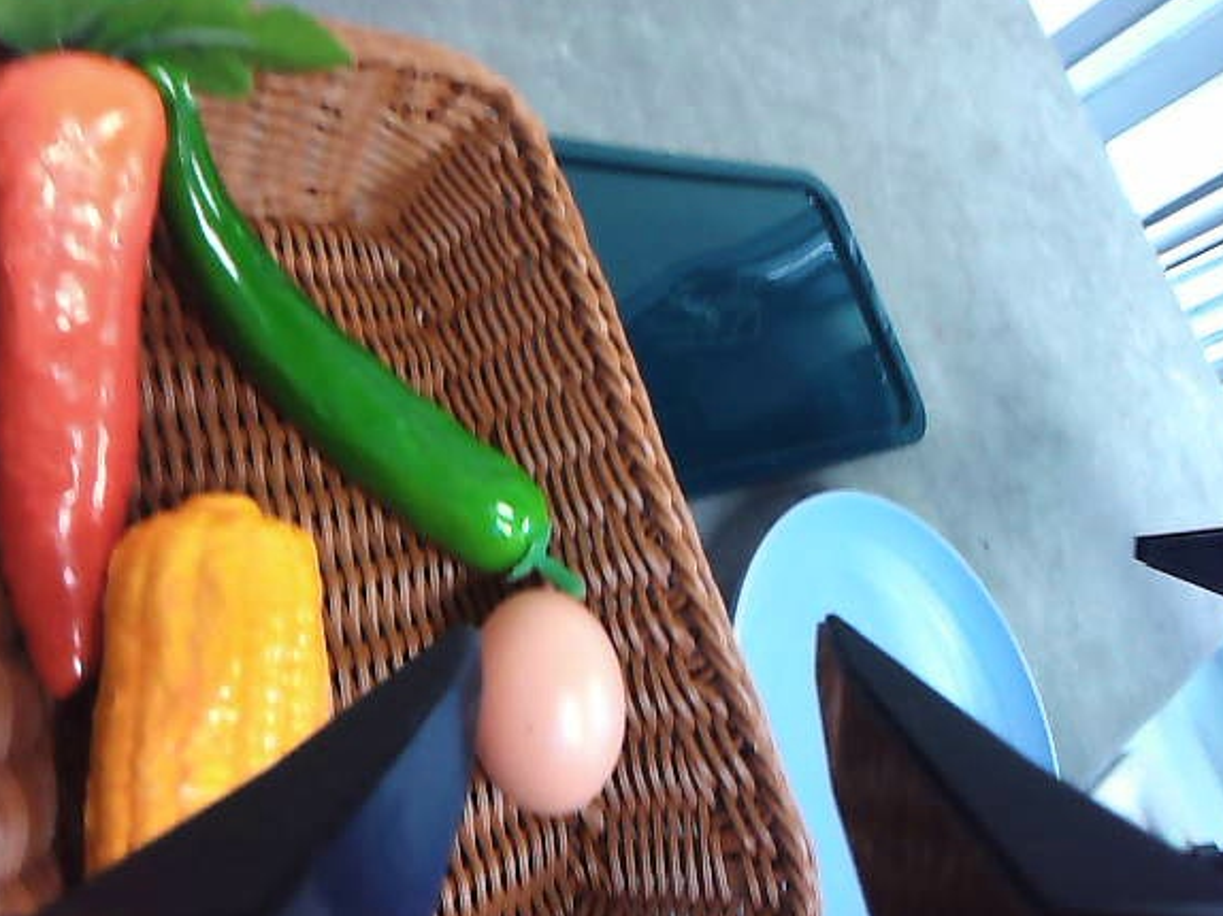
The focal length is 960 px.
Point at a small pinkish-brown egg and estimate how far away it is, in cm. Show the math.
Location: (550, 704)
Edge pixels: (548, 817), (558, 593)
Size in the image = √((558 - 548)² + (817 - 593)²) = 224 px
Actual size ≈ 5.8 cm
Depth = focal length × actual size / size in the image = 960 × 5.8 / 224 = 24.9 cm
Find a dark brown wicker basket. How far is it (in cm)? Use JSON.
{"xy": [657, 540], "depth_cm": 29.4}
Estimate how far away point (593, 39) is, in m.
0.47
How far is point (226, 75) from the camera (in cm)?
25.8
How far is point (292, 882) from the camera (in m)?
0.07
